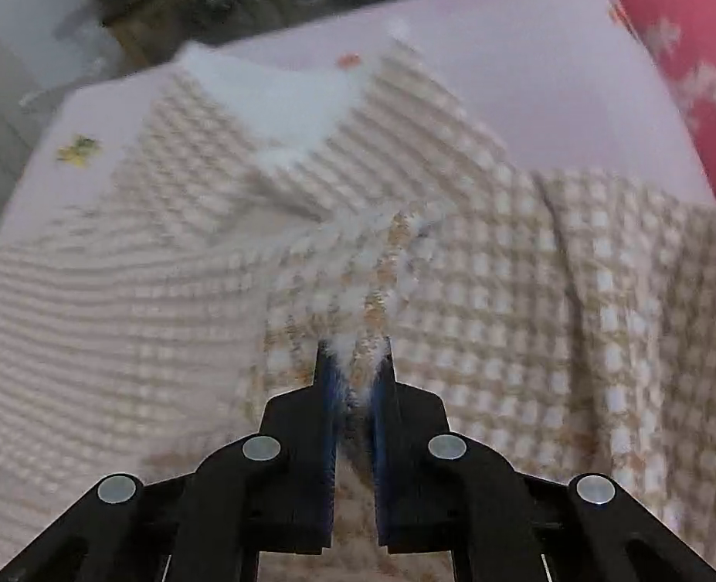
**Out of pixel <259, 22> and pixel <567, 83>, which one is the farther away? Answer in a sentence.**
That's pixel <259, 22>.

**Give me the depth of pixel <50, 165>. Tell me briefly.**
Depth: 36 cm.

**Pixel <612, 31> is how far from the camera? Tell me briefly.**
22 cm from the camera.

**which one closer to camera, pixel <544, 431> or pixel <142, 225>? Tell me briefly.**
Pixel <544, 431>, I think.

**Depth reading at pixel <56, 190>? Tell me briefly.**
Depth: 33 cm.

